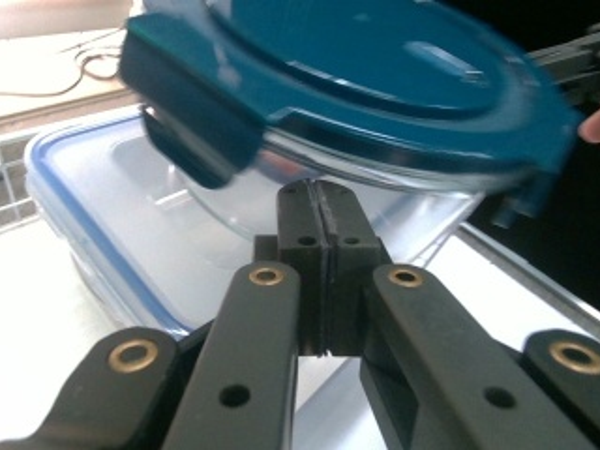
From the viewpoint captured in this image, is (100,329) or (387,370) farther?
(100,329)

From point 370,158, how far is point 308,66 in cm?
3.7

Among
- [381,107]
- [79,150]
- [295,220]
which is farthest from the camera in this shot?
[79,150]

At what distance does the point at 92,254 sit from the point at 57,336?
11.31 inches

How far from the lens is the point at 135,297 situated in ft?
0.432

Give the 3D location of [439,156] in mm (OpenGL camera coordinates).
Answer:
(37, 18, -110)

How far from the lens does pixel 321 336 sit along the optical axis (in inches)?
3.56

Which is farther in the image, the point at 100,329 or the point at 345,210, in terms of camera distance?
the point at 100,329

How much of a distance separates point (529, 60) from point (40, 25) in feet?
6.386

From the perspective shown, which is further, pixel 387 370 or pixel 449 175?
pixel 449 175

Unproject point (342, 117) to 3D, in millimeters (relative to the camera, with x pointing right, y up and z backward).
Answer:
(11, 29, -110)

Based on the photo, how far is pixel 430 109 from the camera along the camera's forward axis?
0.129 meters

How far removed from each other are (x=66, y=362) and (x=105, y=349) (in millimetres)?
353

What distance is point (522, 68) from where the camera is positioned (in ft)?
0.584

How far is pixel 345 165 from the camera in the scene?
11.2 centimetres

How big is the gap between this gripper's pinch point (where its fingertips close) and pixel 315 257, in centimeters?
2.5

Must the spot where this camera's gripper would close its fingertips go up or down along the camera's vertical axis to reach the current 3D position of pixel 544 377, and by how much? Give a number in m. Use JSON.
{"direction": "down", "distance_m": 0.020}

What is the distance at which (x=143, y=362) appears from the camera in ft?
0.201

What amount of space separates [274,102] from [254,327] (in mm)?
65

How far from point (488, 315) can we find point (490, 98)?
0.451 m

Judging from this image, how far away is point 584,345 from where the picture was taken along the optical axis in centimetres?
6.4

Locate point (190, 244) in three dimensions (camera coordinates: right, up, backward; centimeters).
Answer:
(-4.2, -0.8, -15.6)

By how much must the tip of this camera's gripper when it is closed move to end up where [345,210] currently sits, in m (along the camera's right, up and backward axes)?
(0.006, 0.006, 0.009)

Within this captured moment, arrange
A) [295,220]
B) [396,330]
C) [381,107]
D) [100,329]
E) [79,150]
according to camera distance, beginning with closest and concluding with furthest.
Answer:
1. [396,330]
2. [295,220]
3. [381,107]
4. [79,150]
5. [100,329]

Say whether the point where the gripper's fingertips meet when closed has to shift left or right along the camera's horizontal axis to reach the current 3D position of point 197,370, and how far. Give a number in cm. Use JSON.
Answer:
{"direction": "left", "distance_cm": 2.0}

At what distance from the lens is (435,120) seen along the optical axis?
131 millimetres

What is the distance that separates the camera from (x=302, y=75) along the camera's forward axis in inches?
4.81
